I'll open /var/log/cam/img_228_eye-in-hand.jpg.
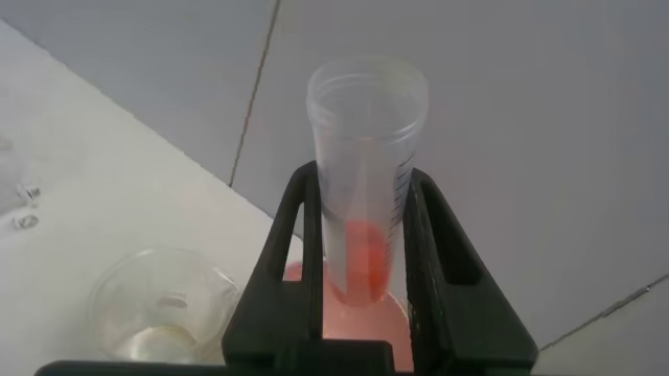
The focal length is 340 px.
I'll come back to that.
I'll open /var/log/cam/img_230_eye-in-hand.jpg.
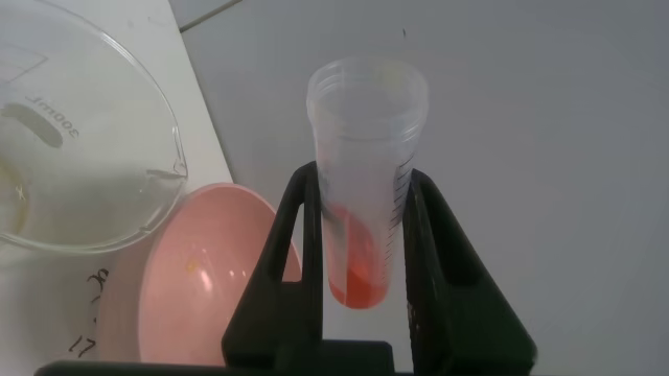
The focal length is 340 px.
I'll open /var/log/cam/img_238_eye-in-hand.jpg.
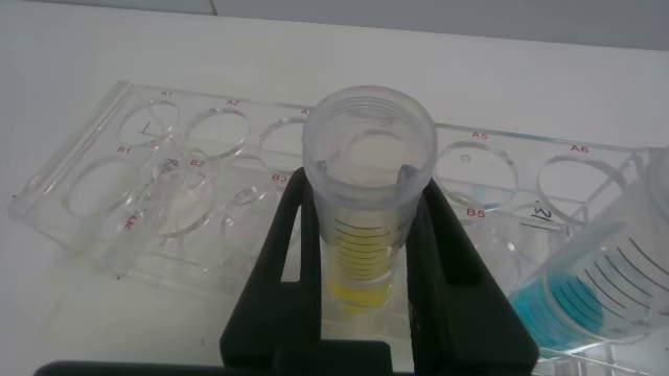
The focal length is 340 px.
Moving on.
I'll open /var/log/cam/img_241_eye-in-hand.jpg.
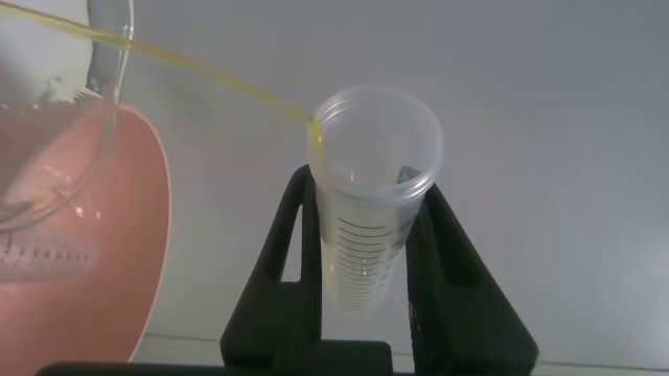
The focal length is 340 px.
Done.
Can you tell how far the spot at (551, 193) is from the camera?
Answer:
Approx. 312 millimeters.
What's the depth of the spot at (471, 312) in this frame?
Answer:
Approx. 71 millimeters.
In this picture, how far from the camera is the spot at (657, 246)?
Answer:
Approx. 342 millimeters.
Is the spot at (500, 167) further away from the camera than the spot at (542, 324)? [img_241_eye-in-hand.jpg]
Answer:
No.
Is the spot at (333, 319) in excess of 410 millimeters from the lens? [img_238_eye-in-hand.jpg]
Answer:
No.
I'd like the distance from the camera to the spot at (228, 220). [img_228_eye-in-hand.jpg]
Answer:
Approx. 413 millimeters.
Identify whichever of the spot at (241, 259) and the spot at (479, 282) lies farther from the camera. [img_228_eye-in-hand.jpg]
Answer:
The spot at (241, 259).
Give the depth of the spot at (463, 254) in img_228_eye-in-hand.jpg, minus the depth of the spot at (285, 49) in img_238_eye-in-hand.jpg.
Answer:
-207 millimeters.
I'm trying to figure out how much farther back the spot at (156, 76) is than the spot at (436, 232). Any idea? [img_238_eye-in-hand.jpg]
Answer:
Approx. 191 millimeters.
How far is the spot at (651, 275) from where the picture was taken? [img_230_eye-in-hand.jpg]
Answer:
Approx. 255 millimeters.
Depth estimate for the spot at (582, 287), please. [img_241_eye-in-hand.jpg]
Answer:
Approx. 355 millimeters.
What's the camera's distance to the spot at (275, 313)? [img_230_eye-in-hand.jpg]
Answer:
Approx. 73 millimeters.
